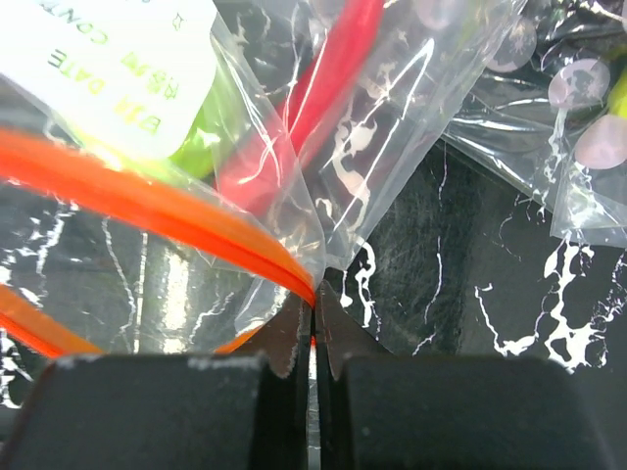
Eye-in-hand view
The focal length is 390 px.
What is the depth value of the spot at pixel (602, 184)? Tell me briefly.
The spot at pixel (602, 184) sits about 212 millimetres away.
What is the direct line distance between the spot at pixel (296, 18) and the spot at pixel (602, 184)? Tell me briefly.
It's about 195 millimetres.
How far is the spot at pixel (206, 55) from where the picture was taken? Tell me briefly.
I'd estimate 209 millimetres.
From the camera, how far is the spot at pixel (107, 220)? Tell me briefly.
The camera is 231 millimetres from the spot at pixel (107, 220).
